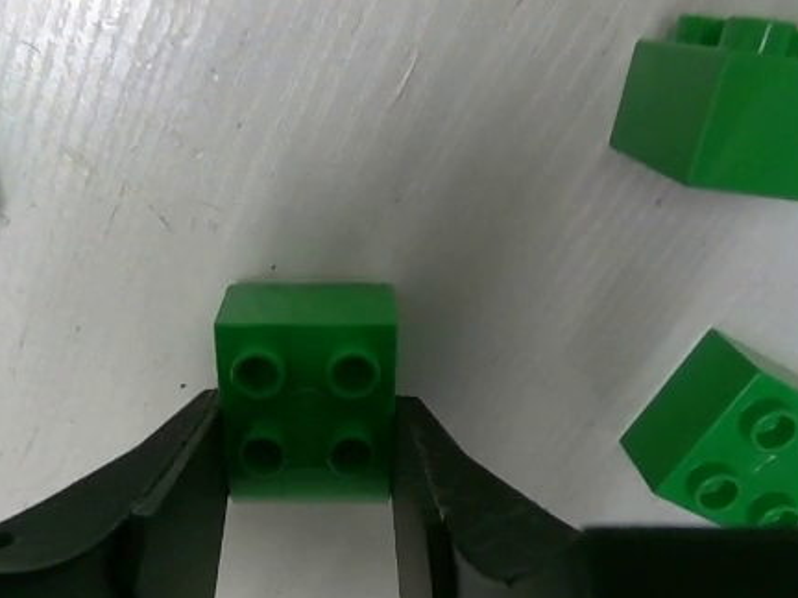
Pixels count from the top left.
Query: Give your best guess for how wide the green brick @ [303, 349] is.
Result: 3.2 cm
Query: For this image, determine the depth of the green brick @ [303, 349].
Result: 12.9 cm
